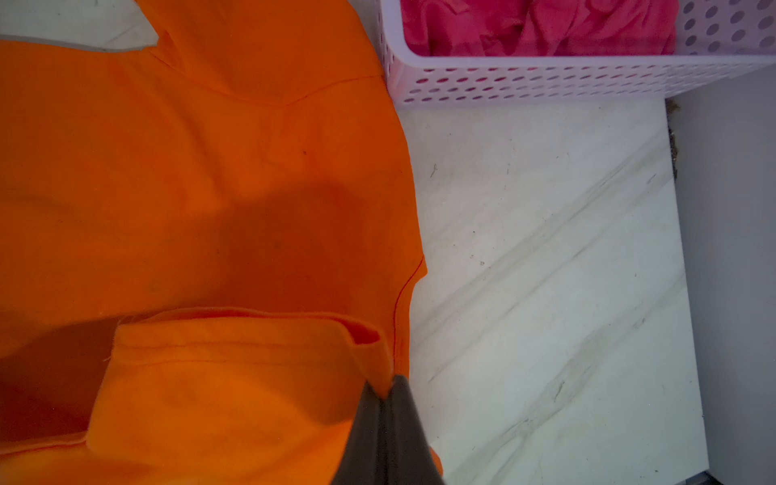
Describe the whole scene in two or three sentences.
A large orange cloth covers the left side of a white surface with grey marble-like veins, and part of it is folded over near the bottom. Dark gripper fingers come in from the bottom edge and meet the fold. A pale lilac basket with deep pink fabric inside sits at the top, and a plain pale surface runs down the right side.
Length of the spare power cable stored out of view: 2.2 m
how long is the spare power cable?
2.2 m
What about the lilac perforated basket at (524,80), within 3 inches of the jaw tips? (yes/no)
no
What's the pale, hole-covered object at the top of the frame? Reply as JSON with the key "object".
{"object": "perforated plastic basket"}
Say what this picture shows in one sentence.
A gripper is at an orange cloth laid on a white marbled surface, with a pale lilac perforated basket holding deep pink fabric at the top.
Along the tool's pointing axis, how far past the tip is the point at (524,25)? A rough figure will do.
Depth-wise, along the approach, the point at (524,25) lies in front of the fingers by 8 inches.
